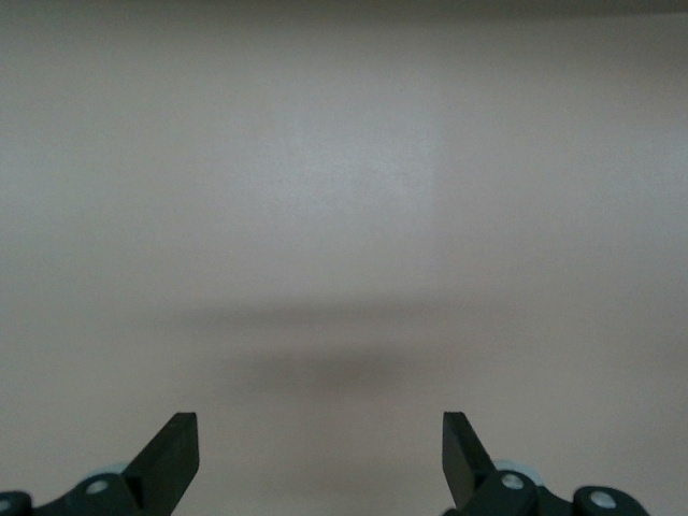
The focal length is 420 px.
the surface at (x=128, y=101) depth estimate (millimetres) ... 542
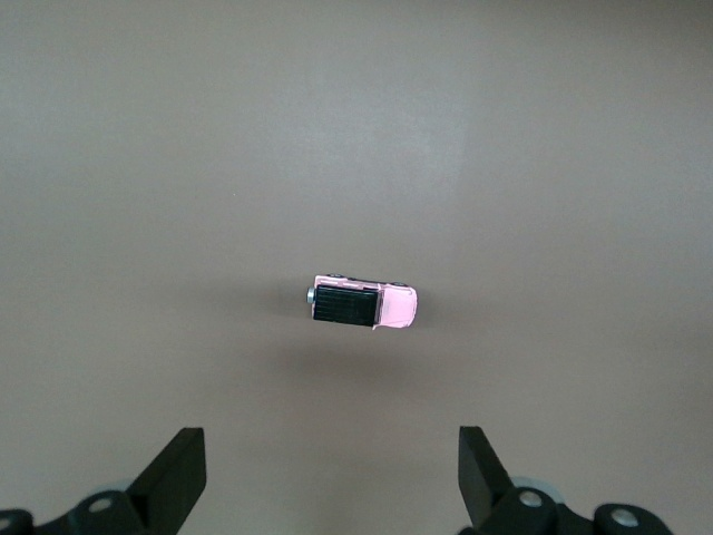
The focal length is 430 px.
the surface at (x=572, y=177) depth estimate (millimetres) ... 525
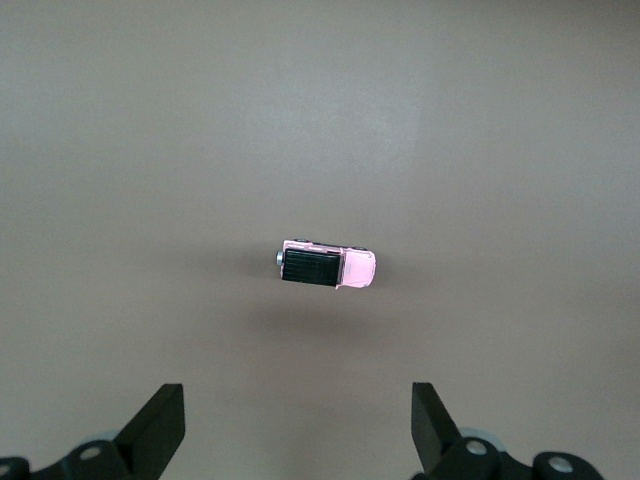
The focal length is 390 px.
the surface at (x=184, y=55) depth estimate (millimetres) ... 506
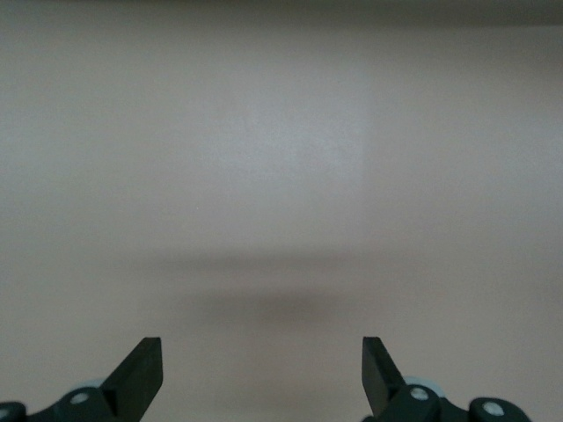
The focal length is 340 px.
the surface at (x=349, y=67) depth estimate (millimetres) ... 559
